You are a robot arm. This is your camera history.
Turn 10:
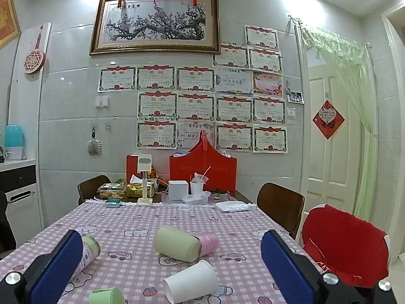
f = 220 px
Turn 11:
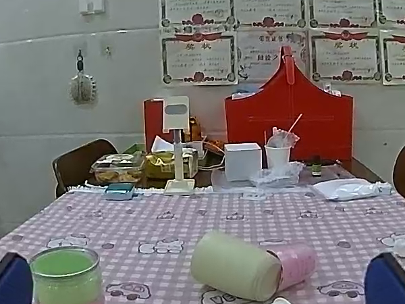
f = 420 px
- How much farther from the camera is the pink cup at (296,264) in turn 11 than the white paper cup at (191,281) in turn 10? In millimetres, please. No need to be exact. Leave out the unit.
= 166
